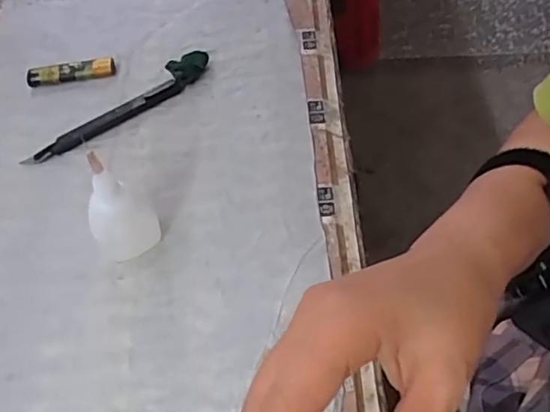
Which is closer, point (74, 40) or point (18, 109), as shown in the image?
point (18, 109)

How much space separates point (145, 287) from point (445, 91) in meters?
1.242

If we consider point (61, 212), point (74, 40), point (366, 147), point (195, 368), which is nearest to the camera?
point (195, 368)

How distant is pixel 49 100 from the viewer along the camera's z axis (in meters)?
0.517

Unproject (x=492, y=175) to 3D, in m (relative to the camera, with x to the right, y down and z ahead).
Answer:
(0.118, -0.016, 0.303)

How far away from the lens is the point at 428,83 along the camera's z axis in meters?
1.473

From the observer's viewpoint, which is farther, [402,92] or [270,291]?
[402,92]

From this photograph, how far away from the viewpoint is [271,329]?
37.7 centimetres

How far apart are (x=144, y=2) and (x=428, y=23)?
117.9 cm

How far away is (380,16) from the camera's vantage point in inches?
61.22

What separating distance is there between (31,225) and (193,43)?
0.229 meters

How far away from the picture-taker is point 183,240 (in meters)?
0.422

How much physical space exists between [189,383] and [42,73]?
33.0 cm

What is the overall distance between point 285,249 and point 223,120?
0.468ft

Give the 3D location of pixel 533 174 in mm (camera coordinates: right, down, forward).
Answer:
(134, -16, 289)

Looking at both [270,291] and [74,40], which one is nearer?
[270,291]

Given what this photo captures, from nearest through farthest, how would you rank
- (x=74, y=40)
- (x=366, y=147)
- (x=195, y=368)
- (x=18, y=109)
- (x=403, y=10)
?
(x=195, y=368) → (x=18, y=109) → (x=74, y=40) → (x=366, y=147) → (x=403, y=10)

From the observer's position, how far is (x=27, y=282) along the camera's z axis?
0.408 m

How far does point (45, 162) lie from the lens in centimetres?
47.1

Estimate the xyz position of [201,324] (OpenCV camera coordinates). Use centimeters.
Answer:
(-5.0, 8.1, 37.9)

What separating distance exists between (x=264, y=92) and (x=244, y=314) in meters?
0.214

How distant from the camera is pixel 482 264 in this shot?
229 millimetres

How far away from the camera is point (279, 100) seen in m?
0.497
